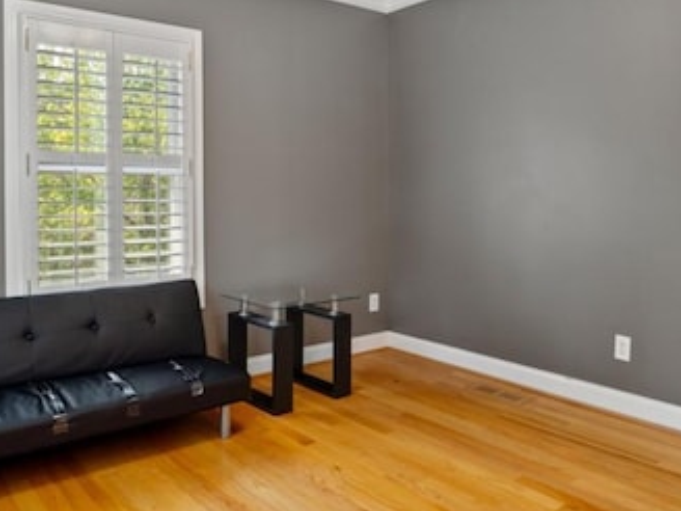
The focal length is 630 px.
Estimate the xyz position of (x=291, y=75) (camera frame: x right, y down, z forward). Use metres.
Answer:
(-0.33, -1.21, 4.11)

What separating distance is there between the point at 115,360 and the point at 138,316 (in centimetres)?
24

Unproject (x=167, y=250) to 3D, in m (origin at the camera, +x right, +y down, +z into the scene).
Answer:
(-1.00, -0.04, 3.66)

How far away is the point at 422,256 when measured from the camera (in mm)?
4507

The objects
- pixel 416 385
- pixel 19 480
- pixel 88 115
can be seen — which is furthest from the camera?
pixel 416 385

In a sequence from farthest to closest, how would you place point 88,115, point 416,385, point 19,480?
point 416,385 > point 88,115 > point 19,480

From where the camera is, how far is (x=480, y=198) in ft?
13.3

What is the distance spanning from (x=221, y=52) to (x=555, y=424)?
283 centimetres

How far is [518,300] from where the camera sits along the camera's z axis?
3869 mm

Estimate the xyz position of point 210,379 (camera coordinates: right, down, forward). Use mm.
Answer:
(-608, 570, 3049)

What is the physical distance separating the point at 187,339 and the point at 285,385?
22.7 inches

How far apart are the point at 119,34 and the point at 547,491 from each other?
305 centimetres

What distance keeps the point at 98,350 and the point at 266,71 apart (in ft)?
6.46

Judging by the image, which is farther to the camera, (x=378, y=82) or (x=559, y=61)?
(x=378, y=82)

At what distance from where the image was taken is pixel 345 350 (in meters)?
3.71

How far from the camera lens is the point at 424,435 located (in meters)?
3.19

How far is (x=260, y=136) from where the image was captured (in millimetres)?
3998

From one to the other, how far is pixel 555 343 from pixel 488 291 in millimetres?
543

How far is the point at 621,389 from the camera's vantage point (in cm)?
339

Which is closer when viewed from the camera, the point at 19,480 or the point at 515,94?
the point at 19,480

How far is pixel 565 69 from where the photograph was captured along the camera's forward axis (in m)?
3.48

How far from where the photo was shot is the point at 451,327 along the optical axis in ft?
14.2

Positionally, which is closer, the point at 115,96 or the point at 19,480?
the point at 19,480
